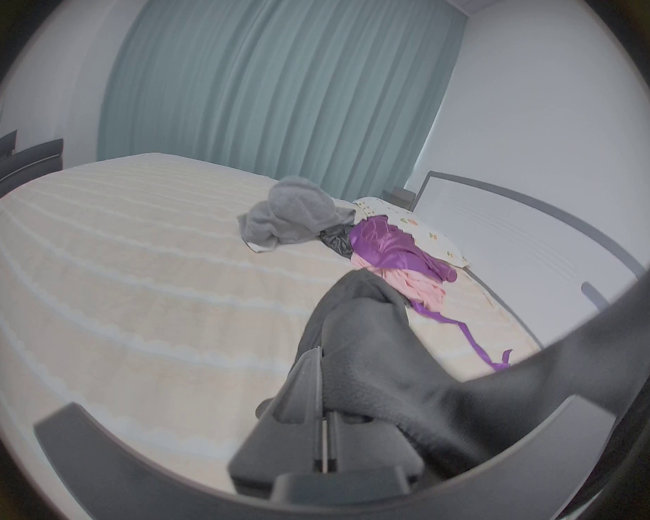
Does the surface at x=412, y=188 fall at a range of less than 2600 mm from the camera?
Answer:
yes
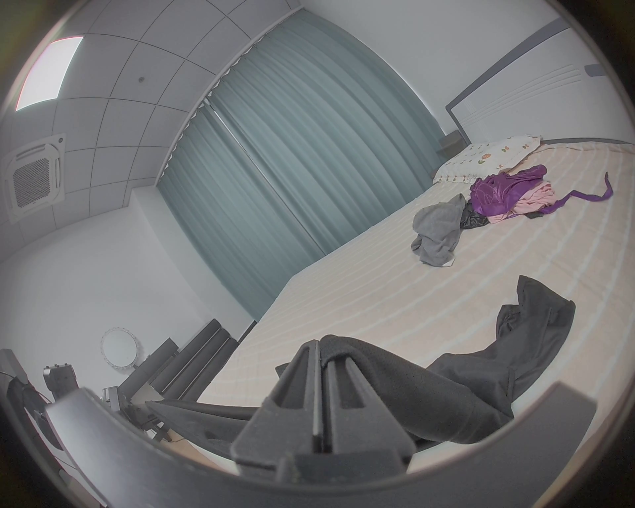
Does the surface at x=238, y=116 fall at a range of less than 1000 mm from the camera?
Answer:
no
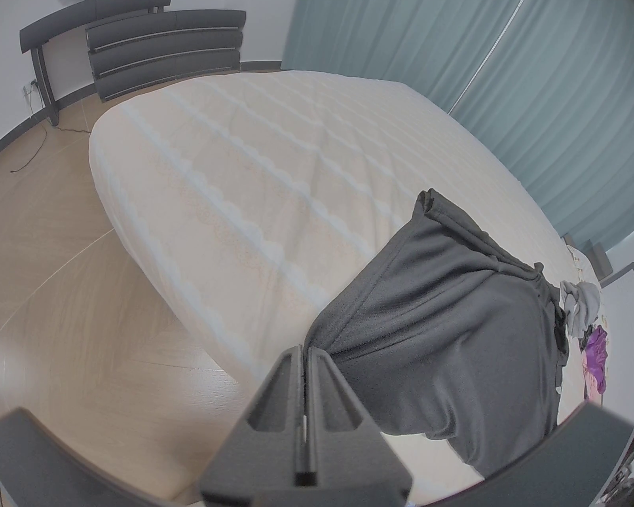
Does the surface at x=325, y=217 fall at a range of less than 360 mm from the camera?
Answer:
yes
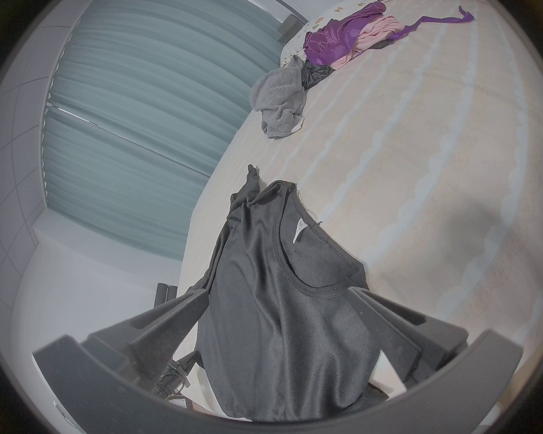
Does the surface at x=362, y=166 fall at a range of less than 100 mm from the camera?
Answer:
no
